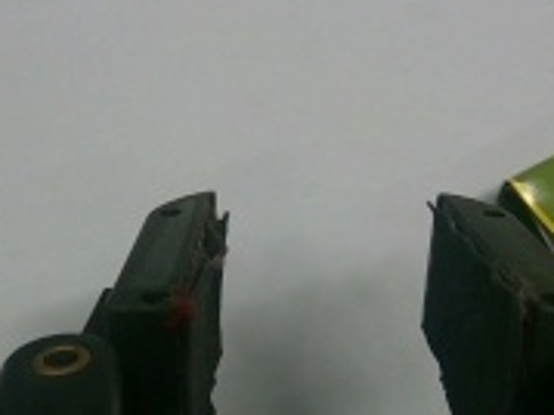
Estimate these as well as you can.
<question>does the spot at (394,17) exceed 50 centimeters in distance from the camera</question>
<answer>no</answer>
<question>What's the z-distance of the spot at (518,370) from the camera (centimetres)?</question>
<answer>About 7.5 centimeters.</answer>
<question>Give me the direct distance from the spot at (372,193) to the spot at (258,370). Use centimetres.</question>
<answer>Best guess: 5.3 centimeters.</answer>
<question>I need to know: is the spot at (372,193) over 25 centimeters from the camera?</question>
<answer>no</answer>
<question>Which object has the greater depth, the spot at (301,144) or the spot at (410,373)?</question>
<answer>the spot at (301,144)</answer>
<question>What's the 3D distance the spot at (215,326) to the spot at (410,373) (centimetres)?</question>
<answer>5.9 centimeters or so.</answer>
<question>Distance of the spot at (215,326) from the lens (centimetres)?</question>
<answer>About 9.3 centimeters.</answer>
<question>Where along the depth axis is the spot at (258,370), counting from the camera (centimetres)?</question>
<answer>I'd estimate 13.6 centimeters.</answer>
